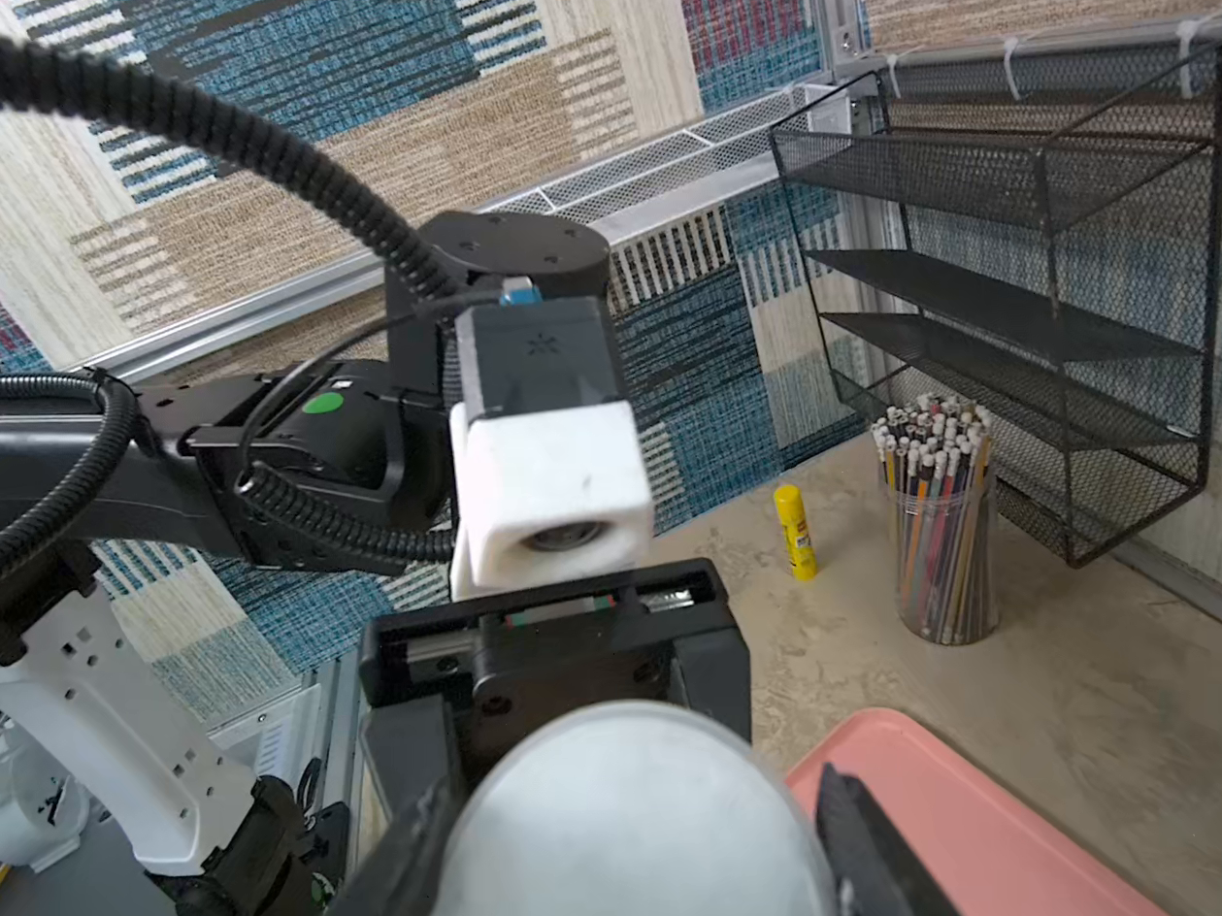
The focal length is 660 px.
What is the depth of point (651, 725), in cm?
10.2
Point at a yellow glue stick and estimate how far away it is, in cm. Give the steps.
Position in the image: (787, 497)
Opposite edges: (785, 485), (808, 580)
Span in pixels = √((808 − 785)² + (580 − 485)²) = 98 px
Real span ≈ 10.2 cm
Depth = focal length × real span ÷ span in pixels = 660 × 10.2 ÷ 98 = 68.7 cm
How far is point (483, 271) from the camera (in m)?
0.203
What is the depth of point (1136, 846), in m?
0.406
